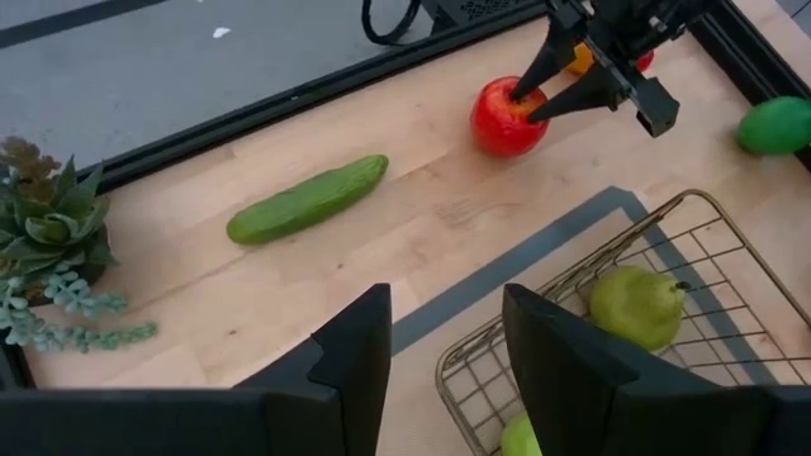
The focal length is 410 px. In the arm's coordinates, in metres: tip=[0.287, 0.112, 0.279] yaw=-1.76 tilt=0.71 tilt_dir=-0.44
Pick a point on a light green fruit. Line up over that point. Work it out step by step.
Light green fruit: at (513, 431)
Spot straight below the gripper: (357, 353)
Gap right in the picture ~ 0.127 m
Gap up in the picture ~ -0.063 m
Picture right, in the arm's axes = (cos(yaw), sin(yaw)) = (cos(-1.76), sin(-1.76)) = (-0.188, -0.982)
Picture up, in the arm's axes = (-sin(yaw), cos(yaw)) = (0.982, -0.188)
Move = gap right * picture right + gap up * picture up = 0.127 * (-0.188, -0.982) + (-0.063) * (0.982, -0.188) = (-0.086, -0.113) m
Goal = tip + move = (0.287, 0.112) + (-0.086, -0.113) = (0.201, -0.001) m
Length of the move = sqrt((-0.086)**2 + (-0.113)**2) = 0.142 m
Lined up already (within 0.02 m)? 0.142 >= 0.02, so no
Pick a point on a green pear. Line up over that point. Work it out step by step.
Green pear: at (638, 295)
Spot straight below the gripper: (357, 353)
Gap right in the picture ~ 0.237 m
Gap up in the picture ~ 0.046 m
Picture right, in the arm's axes = (cos(yaw), sin(yaw)) = (cos(-1.76), sin(-1.76)) = (-0.188, -0.982)
Picture up, in the arm's axes = (-sin(yaw), cos(yaw)) = (0.982, -0.188)
Move = gap right * picture right + gap up * picture up = 0.237 * (-0.188, -0.982) + 0.046 * (0.982, -0.188) = (0.001, -0.241) m
Goal = tip + move = (0.287, 0.112) + (0.001, -0.241) = (0.288, -0.129) m
Length of the move = sqrt(0.001**2 + (-0.241)**2) = 0.241 m
Lined up already (within 0.02 m)? 0.241 >= 0.02, so no
